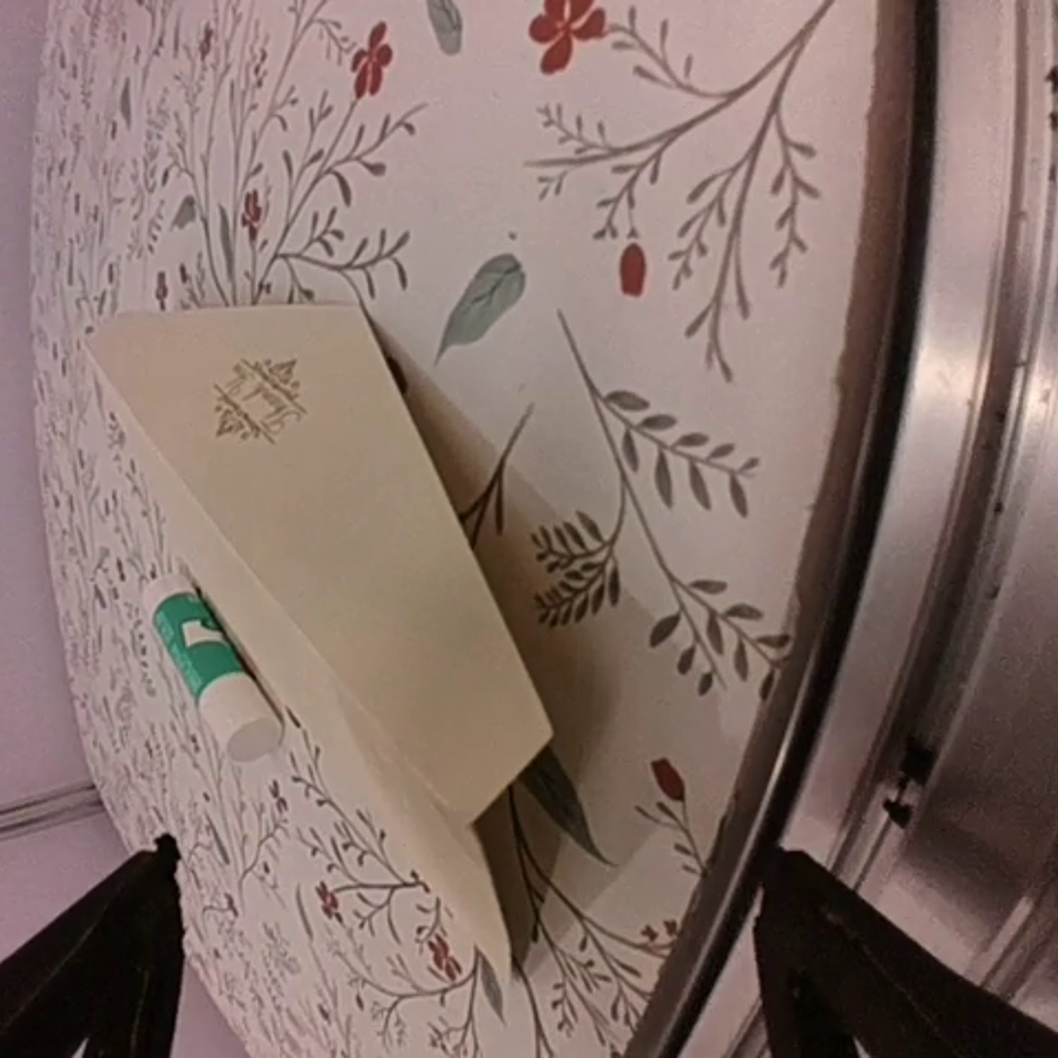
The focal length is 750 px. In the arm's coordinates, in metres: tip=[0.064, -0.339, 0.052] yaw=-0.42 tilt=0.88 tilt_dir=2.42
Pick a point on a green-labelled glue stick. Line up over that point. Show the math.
Green-labelled glue stick: pixel (236, 710)
Where the gripper would land: (675, 774)
Gap right in the picture ≈ -0.164 m
Gap up in the picture ≈ -0.047 m, ignoring height (the point only appears above the landing spot because of the viewpoint)
Picture right, in the arm's axes = (cos(yaw), sin(yaw)) = (cos(-0.42), sin(-0.42)) = (0.913, -0.408)
Picture up, in the arm's axes = (-sin(yaw), cos(yaw)) = (0.408, 0.913)
Move = gap right * picture right + gap up * picture up = -0.164 * (0.913, -0.408) + (-0.047) * (0.408, 0.913) = (-0.169, 0.024) m
Goal = tip + move = (0.064, -0.339) + (-0.169, 0.024) = (-0.105, -0.315) m
Length of the move = sqrt((-0.169)^2 + 0.024^2) = 0.171 m
Lined up before the move (within 0.02 m)? 0.171 >= 0.02, so no
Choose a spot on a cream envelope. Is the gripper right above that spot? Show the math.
Cream envelope: pixel (270, 430)
Where the gripper would land: (675, 774)
Gap right in the picture ≈ -0.090 m
Gap up in the picture ≈ 0.055 m
Picture right, in the arm's axes = (cos(yaw), sin(yaw)) = (cos(-0.42), sin(-0.42)) = (0.913, -0.408)
Picture up, in the arm's axes = (-sin(yaw), cos(yaw)) = (0.408, 0.913)
Move = gap right * picture right + gap up * picture up = -0.090 * (0.913, -0.408) + 0.055 * (0.408, 0.913) = (-0.060, 0.087) m
Goal = tip + move = (0.064, -0.339) + (-0.060, 0.087) = (0.004, -0.252) m
Length of the move = sqrt((-0.060)^2 + 0.087^2) = 0.106 m
Lined up (within 0.02 m)? 0.106 >= 0.02, so no
